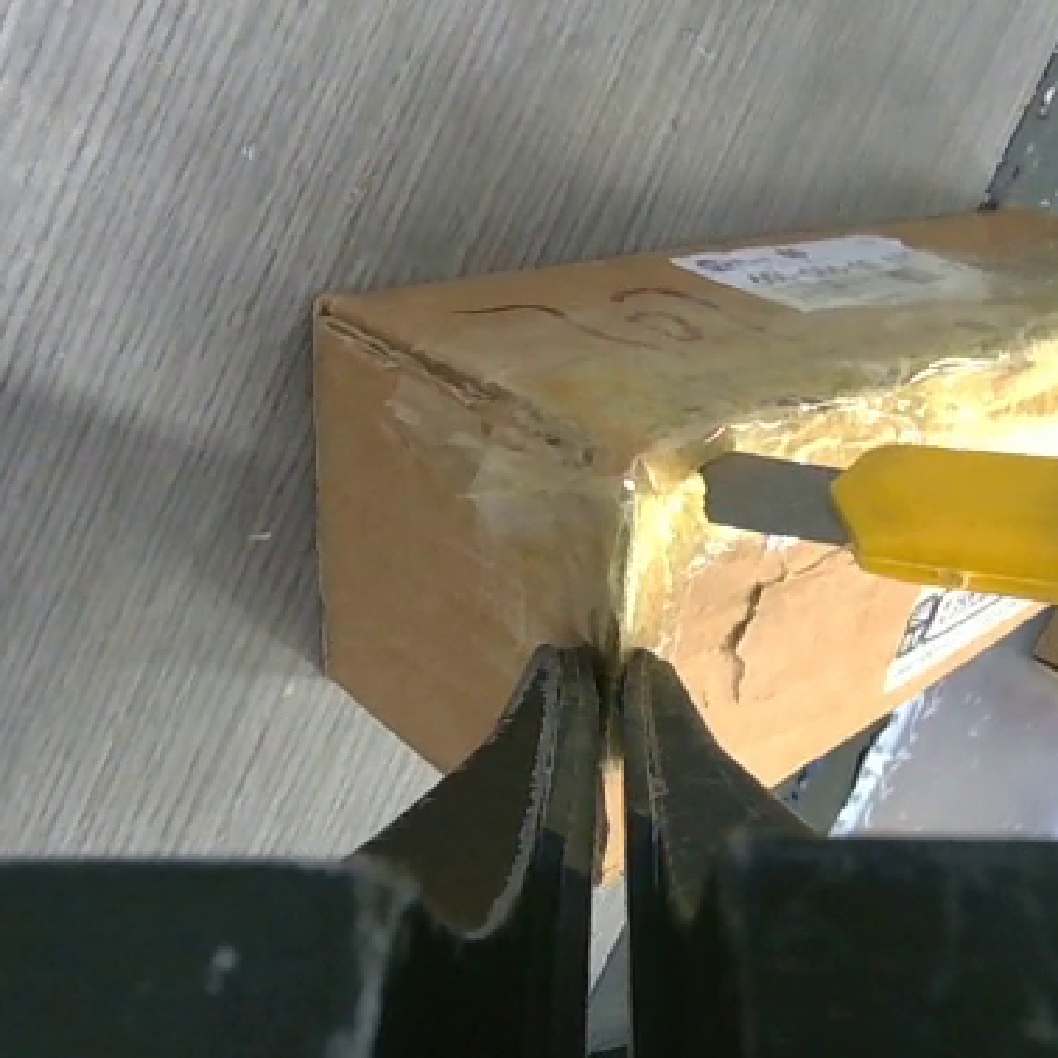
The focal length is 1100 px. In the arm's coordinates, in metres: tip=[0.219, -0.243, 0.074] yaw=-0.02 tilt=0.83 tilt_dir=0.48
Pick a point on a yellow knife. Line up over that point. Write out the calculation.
Yellow knife: at (975, 522)
Spot straight below the gripper: (342, 505)
Error right in the picture ~ 0.014 m
Error up in the picture ~ 0.035 m
Picture right, in the arm's axes = (cos(yaw), sin(yaw)) = (cos(-0.02), sin(-0.02)) = (1.000, -0.020)
Picture up, in the arm's axes = (-sin(yaw), cos(yaw)) = (0.020, 1.000)
Move = error right * picture right + error up * picture up = 0.014 * (1.000, -0.020) + 0.035 * (0.020, 1.000) = (0.015, 0.035) m
Goal = tip + move = (0.219, -0.243) + (0.015, 0.035) = (0.234, -0.208) m
Length of the move = sqrt(0.015**2 + 0.035**2) = 0.038 m
Lined up before moving (within 0.02 m)? 0.038 >= 0.02, so no
